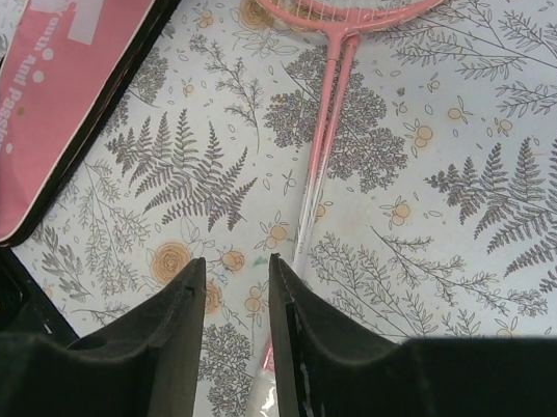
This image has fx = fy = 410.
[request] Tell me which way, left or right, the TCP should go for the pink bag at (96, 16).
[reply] left
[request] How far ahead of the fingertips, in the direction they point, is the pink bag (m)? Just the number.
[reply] 0.319
